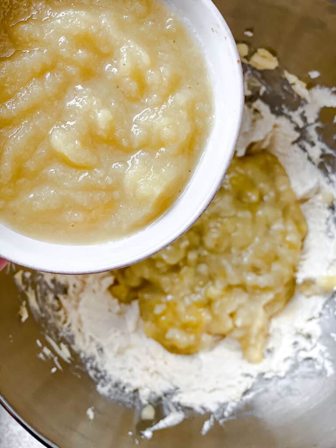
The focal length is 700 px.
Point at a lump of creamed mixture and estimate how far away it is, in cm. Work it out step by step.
Position in the image: (223, 264)
Endpoints: (161, 341), (290, 186)
Apparent size = sqrt((290 - 161)^2 + (341 - 186)^2) = 202 px
Real size: about 11.0 cm
Distance from the camera = focal length * real size / apparent size = 700 * 11.0 / 202 = 38.1 cm
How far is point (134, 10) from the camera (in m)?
0.30
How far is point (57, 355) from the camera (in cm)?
38.2
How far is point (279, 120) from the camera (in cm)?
38.3
